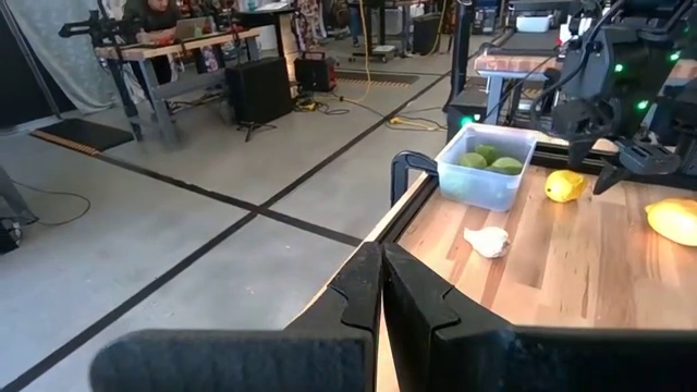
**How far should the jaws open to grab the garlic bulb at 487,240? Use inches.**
2.1 in

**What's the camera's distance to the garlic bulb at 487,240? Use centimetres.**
44.7 cm

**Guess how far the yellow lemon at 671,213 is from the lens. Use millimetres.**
450 mm

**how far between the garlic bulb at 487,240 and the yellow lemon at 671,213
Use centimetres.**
24.2 cm

